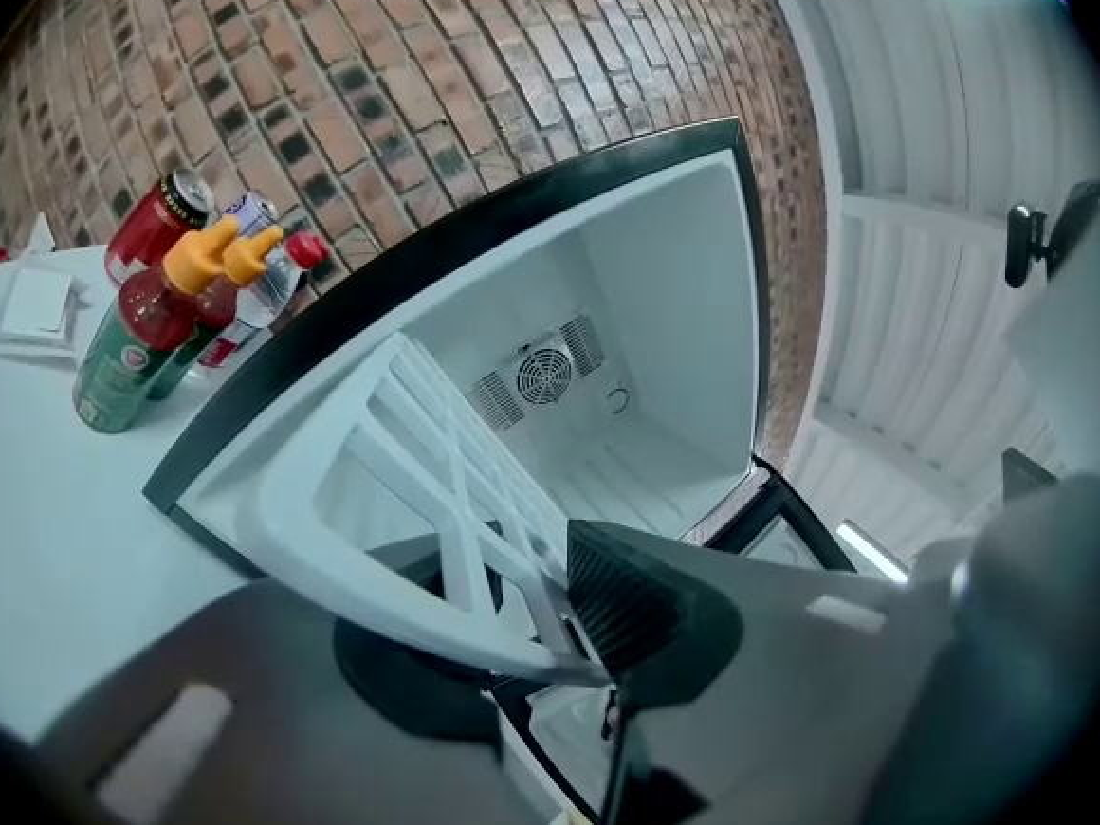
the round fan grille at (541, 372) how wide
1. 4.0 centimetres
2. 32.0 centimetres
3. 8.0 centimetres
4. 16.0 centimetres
3
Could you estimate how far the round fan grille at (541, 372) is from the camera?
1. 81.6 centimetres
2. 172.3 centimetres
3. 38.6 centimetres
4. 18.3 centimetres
3
